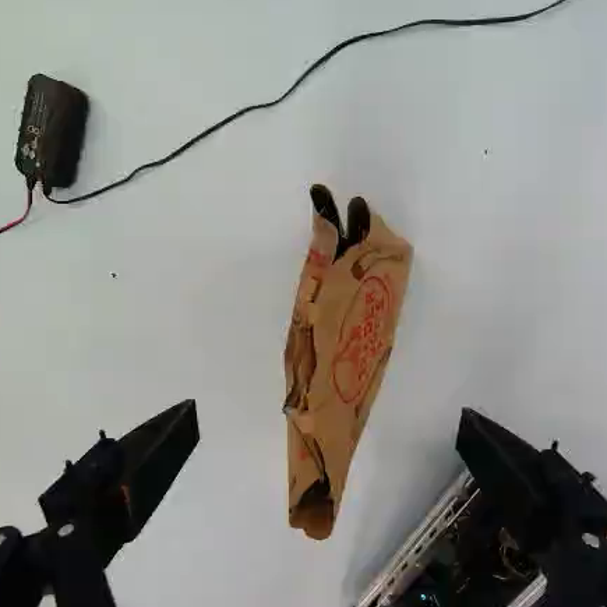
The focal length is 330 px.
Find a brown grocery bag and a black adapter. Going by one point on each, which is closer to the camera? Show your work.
Brown grocery bag: pixel (352, 285), depth ≈ 39.1 cm
Black adapter: pixel (55, 109), depth ≈ 57.6 cm
Comparison: 39.1 < 57.6
Closer to the camera: brown grocery bag
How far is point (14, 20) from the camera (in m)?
0.60
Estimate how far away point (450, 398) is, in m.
0.67
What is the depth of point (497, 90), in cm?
55.2
